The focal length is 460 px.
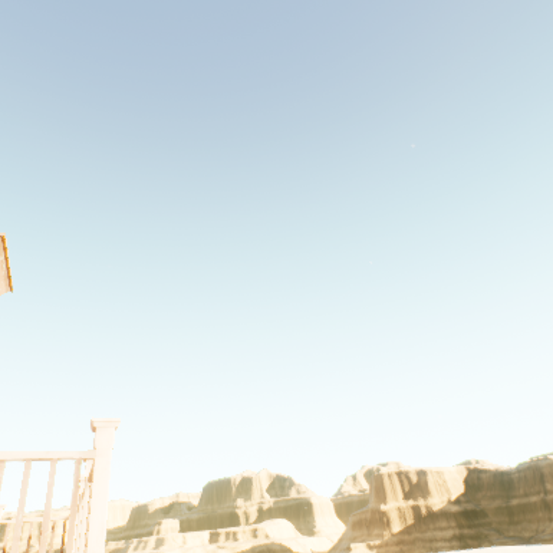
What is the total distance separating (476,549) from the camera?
73261 mm

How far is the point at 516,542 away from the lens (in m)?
77.8

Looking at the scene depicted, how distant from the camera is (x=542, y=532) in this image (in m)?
78.7

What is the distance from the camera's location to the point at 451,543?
80343 mm

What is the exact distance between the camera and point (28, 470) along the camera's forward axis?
244cm

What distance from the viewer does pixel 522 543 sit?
77.0m
